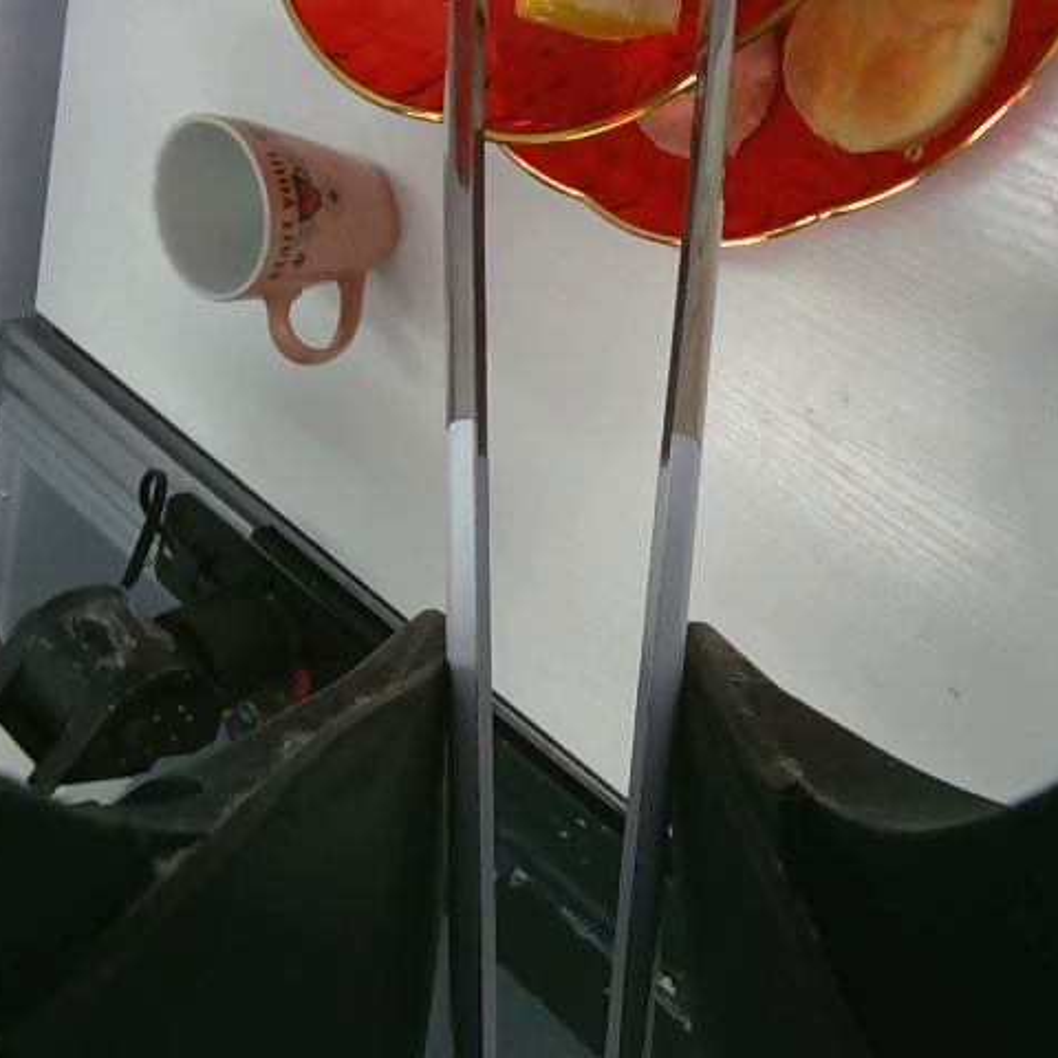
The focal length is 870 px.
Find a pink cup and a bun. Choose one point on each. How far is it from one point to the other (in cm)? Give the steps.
Pink cup: at (267, 212), depth: about 32.1 cm
Bun: at (898, 67), depth: about 23.9 cm
Difference in the image plane: about 20.5 cm
Depth difference = 32.1 - 23.9 = 8.2 cm
Straight-line distance = sqrt(difference in the image plane^2 + depth difference^2) = sqrt(20.5^2 + 8.2^2) = 22.1 cm
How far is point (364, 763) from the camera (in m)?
0.084
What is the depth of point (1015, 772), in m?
0.321
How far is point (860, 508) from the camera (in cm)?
32.6
